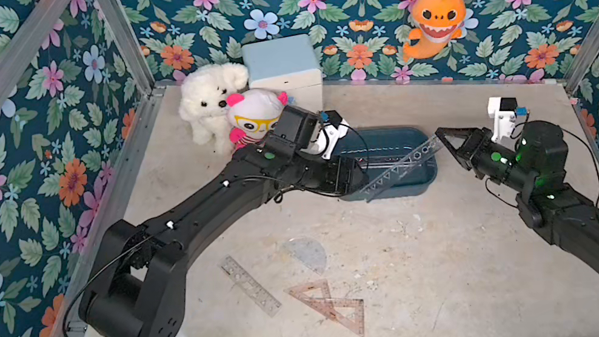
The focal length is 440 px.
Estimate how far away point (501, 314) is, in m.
0.848
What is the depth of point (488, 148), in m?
0.745
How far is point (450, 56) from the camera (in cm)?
120.3
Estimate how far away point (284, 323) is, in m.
0.838
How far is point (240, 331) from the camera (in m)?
0.834
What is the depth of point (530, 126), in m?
0.674
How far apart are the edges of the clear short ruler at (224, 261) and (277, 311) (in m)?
0.150
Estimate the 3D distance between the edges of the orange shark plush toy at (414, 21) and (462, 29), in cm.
11.2
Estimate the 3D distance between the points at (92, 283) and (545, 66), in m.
1.184
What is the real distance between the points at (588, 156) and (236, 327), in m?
0.902
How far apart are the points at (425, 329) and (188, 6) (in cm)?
88.8
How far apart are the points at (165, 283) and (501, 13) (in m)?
0.978
